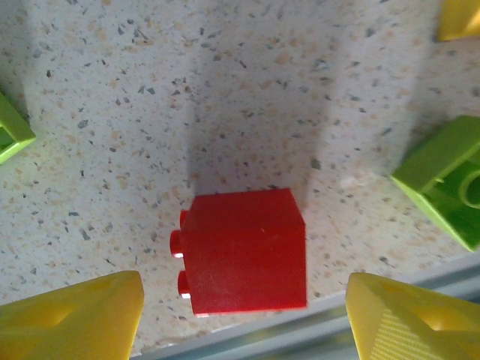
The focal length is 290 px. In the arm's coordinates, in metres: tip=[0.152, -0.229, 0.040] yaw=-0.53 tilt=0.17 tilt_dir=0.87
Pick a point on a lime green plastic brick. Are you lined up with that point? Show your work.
Lime green plastic brick: at (442, 177)
Where the gripper would land: (243, 286)
Gap right in the picture ~ 0.063 m
Gap up in the picture ~ 0.033 m
Picture right, in the arm's axes = (cos(yaw), sin(yaw)) = (cos(-0.53), sin(-0.53)) = (0.863, -0.506)
Picture up, in the arm's axes = (-sin(yaw), cos(yaw)) = (0.506, 0.863)
Move = gap right * picture right + gap up * picture up = 0.063 * (0.863, -0.506) + 0.033 * (0.506, 0.863) = (0.071, -0.003) m
Target = tip + move = (0.152, -0.229) + (0.071, -0.003) = (0.223, -0.232) m
Length of the move = sqrt(0.071**2 + (-0.003)**2) = 0.071 m
Lined up (within 0.02 m)? 0.071 >= 0.02, so no
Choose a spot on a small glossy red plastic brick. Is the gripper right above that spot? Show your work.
Small glossy red plastic brick: at (244, 251)
Where the gripper would land: (243, 286)
Gap right in the picture ~ 0.001 m
Gap up in the picture ~ 0.012 m
Picture right, in the arm's axes = (cos(yaw), sin(yaw)) = (cos(-0.53), sin(-0.53)) = (0.863, -0.506)
Picture up, in the arm's axes = (-sin(yaw), cos(yaw)) = (0.506, 0.863)
Move = gap right * picture right + gap up * picture up = 0.001 * (0.863, -0.506) + 0.012 * (0.506, 0.863) = (0.007, 0.010) m
Target = tip + move = (0.152, -0.229) + (0.007, 0.010) = (0.159, -0.219) m
Length of the move = sqrt(0.007**2 + 0.010**2) = 0.012 m
Lined up (within 0.02 m)? 0.012 < 0.02, so yes
